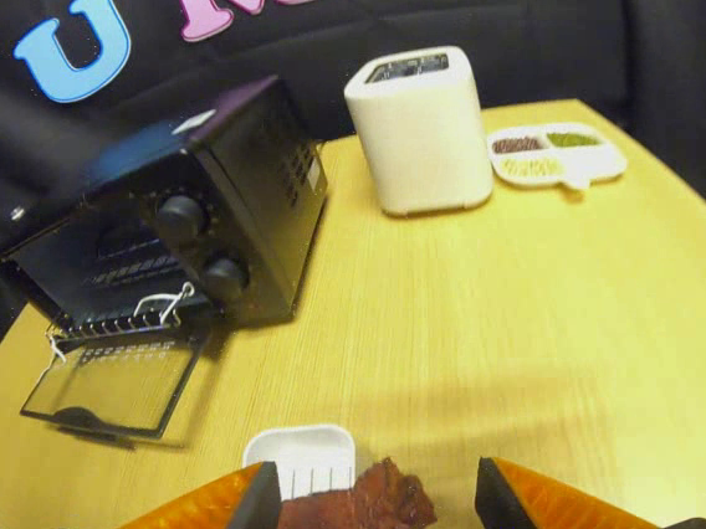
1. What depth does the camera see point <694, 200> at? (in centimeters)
The camera is 32.5 centimeters from point <694, 200>.
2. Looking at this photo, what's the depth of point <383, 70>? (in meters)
Depth: 0.417 meters.
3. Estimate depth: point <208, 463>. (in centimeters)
25.8 centimeters from the camera.
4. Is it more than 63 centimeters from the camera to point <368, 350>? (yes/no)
no
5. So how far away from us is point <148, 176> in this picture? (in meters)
Looks like 0.265 meters.
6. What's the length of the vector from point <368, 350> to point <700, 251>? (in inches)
I get 12.7 inches.
